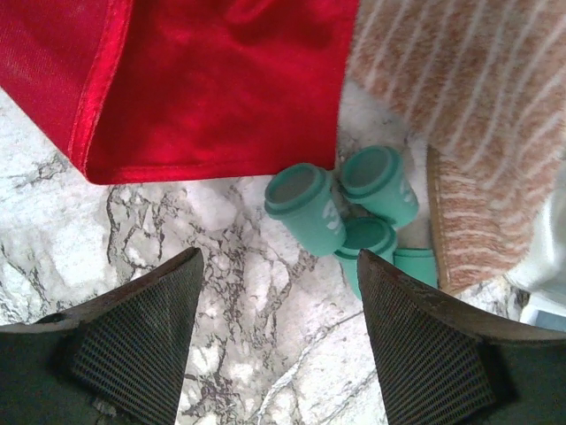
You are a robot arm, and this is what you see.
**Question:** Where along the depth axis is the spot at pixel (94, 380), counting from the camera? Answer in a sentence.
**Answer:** It's roughly 6.7 centimeters from the lens.

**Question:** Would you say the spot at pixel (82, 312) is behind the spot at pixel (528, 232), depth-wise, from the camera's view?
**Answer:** No

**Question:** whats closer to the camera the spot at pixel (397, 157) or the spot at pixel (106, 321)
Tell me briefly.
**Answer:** The spot at pixel (106, 321), by the look of it.

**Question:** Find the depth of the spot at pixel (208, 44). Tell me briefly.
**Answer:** Around 16.0 centimeters.

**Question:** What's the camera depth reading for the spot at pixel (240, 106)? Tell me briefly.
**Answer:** About 17.4 centimeters.

